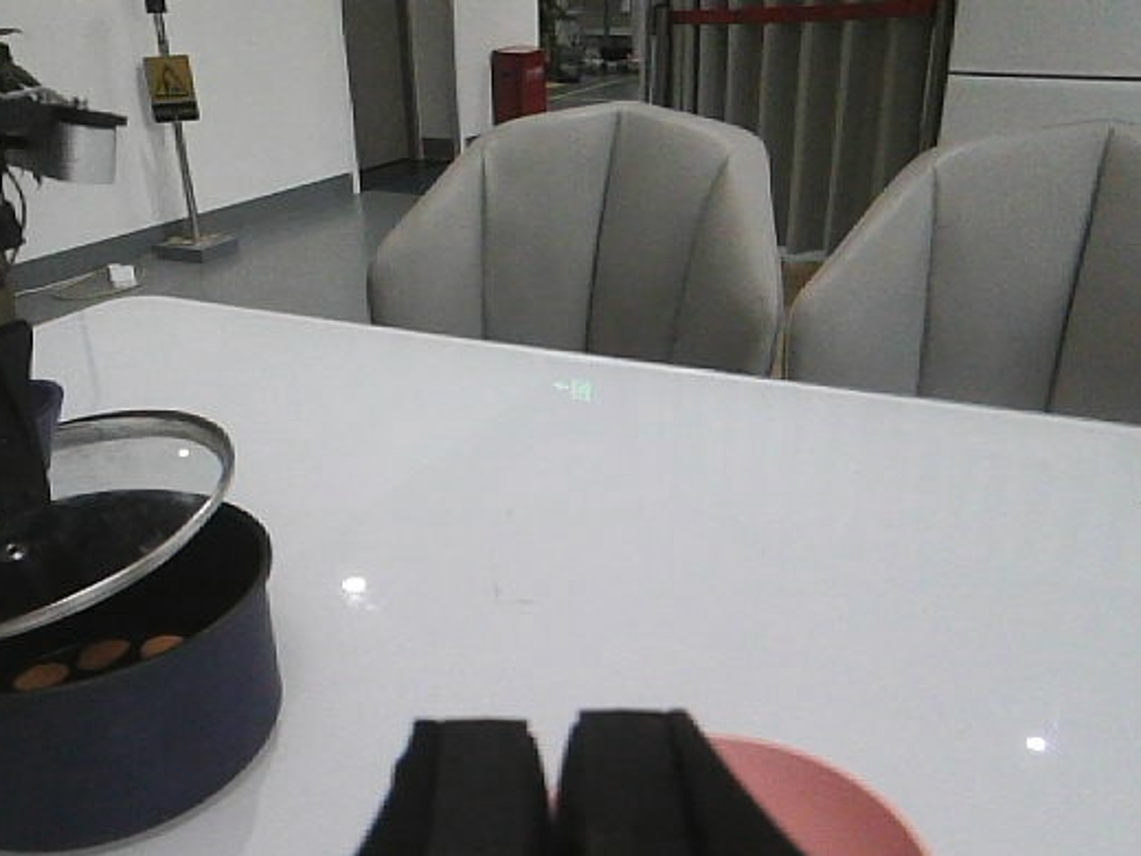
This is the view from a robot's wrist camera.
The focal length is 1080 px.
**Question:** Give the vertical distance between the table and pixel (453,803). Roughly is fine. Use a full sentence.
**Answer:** Pixel (453,803) is 26 centimetres above the table.

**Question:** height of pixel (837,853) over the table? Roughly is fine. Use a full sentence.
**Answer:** Pixel (837,853) is 4 centimetres above the table.

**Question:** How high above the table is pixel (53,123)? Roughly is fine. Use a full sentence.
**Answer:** Relative to the table, the height of pixel (53,123) is 27 centimetres.

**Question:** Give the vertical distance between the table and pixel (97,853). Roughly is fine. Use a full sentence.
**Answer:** Measured up from the table, pixel (97,853) is at 0 centimetres.

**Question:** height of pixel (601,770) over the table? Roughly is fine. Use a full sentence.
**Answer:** Pixel (601,770) is 25 centimetres above the table.

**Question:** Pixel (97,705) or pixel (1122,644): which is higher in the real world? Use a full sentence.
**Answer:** Of pixel (97,705) and pixel (1122,644), pixel (97,705) is higher.

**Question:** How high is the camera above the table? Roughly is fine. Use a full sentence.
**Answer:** The camera is 32 centimetres above the table.

